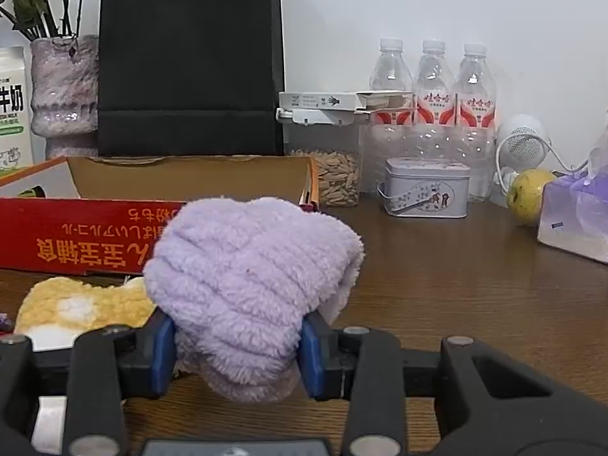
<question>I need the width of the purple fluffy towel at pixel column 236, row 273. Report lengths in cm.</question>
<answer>4.7</answer>
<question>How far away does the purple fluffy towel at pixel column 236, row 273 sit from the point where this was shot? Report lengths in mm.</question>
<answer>128</answer>
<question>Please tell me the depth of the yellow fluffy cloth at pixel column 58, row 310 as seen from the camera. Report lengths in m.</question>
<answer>0.229</answer>
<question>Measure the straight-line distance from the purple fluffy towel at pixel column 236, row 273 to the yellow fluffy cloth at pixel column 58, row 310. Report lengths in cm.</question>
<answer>14.2</answer>
